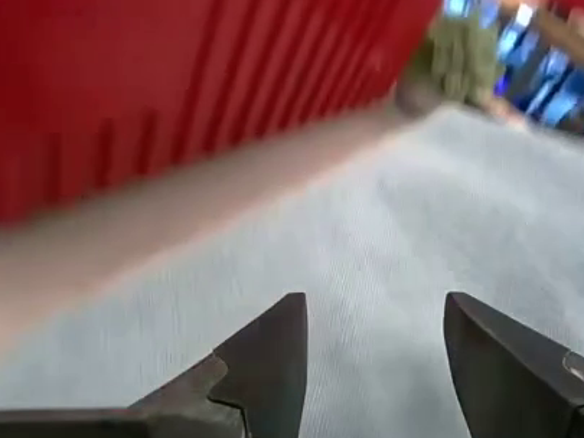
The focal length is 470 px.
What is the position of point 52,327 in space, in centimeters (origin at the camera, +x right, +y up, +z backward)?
(-13.9, -6.4, -28.2)

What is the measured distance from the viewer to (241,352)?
0.246 ft

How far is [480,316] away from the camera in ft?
0.28

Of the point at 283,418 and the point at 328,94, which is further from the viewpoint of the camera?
the point at 328,94

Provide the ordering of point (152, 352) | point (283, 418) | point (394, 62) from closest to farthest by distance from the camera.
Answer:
point (283, 418) → point (152, 352) → point (394, 62)

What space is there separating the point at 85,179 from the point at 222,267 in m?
0.11

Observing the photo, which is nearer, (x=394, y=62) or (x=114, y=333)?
(x=114, y=333)

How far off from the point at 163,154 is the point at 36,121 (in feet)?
0.37

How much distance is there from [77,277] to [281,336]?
10.54 inches

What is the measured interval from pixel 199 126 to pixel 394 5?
0.24m

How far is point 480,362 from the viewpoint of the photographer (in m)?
0.08

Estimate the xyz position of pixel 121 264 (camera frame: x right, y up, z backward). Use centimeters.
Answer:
(-11.6, -3.1, -32.9)

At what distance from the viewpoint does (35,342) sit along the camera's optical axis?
272mm

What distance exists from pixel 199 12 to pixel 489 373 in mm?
275

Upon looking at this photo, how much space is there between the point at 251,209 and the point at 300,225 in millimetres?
45

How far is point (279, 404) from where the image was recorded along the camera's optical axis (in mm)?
75

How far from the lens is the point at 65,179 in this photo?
31.0cm

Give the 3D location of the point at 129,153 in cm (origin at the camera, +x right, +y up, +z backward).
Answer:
(-11.2, 4.5, -33.6)

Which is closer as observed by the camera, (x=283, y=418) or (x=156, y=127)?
(x=283, y=418)

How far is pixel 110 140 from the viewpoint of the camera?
31.3 cm

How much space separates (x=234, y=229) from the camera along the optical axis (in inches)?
15.39

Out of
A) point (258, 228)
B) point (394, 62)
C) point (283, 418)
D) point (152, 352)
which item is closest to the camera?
point (283, 418)

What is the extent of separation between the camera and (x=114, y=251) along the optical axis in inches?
13.21
